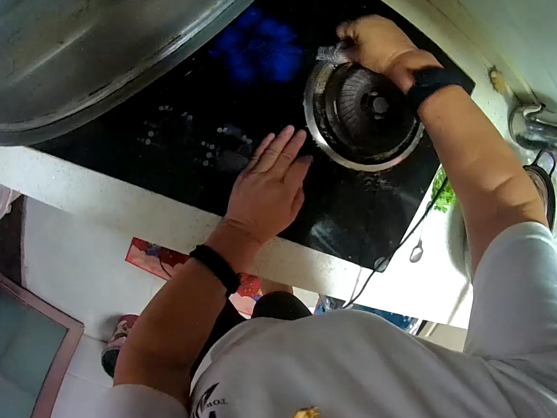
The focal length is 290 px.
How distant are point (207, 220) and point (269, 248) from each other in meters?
0.110

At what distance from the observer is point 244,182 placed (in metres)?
0.372

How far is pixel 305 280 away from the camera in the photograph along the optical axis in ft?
1.570

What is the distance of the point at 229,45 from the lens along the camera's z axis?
1.141 ft

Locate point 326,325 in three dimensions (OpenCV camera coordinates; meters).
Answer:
(0.044, 0.109, 0.252)

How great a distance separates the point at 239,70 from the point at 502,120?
55.0 centimetres

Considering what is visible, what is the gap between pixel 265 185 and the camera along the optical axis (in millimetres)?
361

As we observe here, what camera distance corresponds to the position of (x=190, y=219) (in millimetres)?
407

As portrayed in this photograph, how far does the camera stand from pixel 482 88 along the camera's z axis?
43.8 cm

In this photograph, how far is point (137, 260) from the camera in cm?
116.3

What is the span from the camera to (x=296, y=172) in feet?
1.254

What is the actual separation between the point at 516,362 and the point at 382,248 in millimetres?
370

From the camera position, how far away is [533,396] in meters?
0.090

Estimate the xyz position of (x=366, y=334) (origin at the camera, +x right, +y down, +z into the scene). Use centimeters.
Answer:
(7.5, 10.9, 22.4)

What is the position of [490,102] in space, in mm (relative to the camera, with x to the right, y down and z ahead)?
(426, -247, 453)
